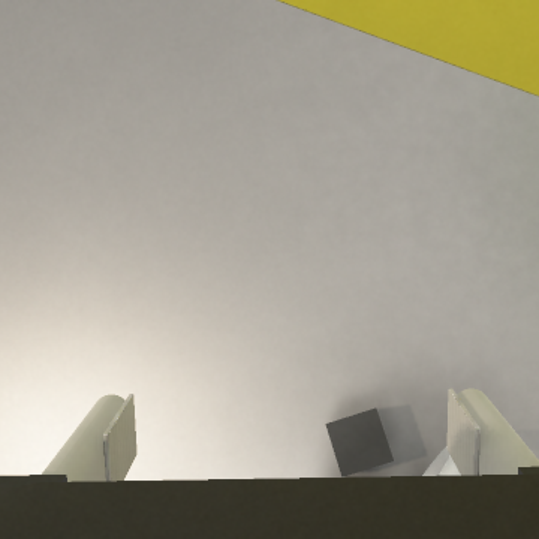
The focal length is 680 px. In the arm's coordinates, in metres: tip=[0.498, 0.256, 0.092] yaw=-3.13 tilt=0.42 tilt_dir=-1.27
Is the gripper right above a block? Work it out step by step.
Block: at (360, 442)
Going straight down, the gripper lands at: (337, 423)
Error right in the image ~ 0.011 m
Error up in the image ~ -0.009 m
Image right, in the arm's axes = (cos(yaw), sin(yaw)) = (cos(-3.13), sin(-3.13)) = (-1.000, -0.012)
Image up, in the arm's axes = (-sin(yaw), cos(yaw)) = (0.012, -1.000)
Move = error right * image right + error up * image up = 0.011 * (-1.000, -0.012) + (-0.009) * (0.012, -1.000) = (-0.011, 0.009) m
New position = tip + move = (0.498, 0.256) + (-0.011, 0.009) = (0.487, 0.265) m
Distance to move = sqrt((-0.011)**2 + 0.009**2) = 0.014 m
Lined up (within 0.02 m)? 0.014 < 0.02, so yes
